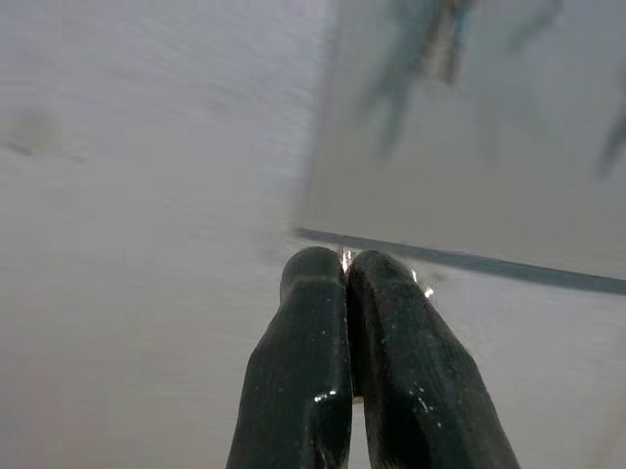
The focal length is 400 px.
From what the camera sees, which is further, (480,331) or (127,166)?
(480,331)

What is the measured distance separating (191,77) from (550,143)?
7.30 inches

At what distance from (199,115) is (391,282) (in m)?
0.156

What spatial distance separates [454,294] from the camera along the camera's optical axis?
243 millimetres

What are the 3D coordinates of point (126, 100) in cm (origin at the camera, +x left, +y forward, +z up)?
(9.2, 19.2, 6.5)

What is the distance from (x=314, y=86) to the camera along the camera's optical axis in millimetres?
192

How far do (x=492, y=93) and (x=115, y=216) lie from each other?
20.4 cm

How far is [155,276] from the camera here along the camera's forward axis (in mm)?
227

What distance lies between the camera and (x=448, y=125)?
20.0cm

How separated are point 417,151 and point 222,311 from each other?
14.3 centimetres

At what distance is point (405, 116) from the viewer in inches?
7.78

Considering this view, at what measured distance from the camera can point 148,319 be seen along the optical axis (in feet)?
0.775

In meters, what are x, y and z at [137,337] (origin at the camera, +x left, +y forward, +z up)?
(0.109, 0.241, -0.063)

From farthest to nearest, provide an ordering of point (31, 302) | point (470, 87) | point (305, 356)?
point (31, 302)
point (470, 87)
point (305, 356)

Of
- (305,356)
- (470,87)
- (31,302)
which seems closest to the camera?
(305,356)

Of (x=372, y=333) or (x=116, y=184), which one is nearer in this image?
(x=372, y=333)

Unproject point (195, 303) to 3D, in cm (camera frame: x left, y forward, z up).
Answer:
(7.1, 23.4, -4.1)

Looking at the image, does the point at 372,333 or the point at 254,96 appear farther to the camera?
the point at 254,96

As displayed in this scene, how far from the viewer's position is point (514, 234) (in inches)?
8.97

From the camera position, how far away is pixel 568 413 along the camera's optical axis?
0.289 meters

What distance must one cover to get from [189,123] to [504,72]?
15.6 centimetres

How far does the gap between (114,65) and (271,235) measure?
0.113 meters

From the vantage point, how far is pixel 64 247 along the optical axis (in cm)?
21.7
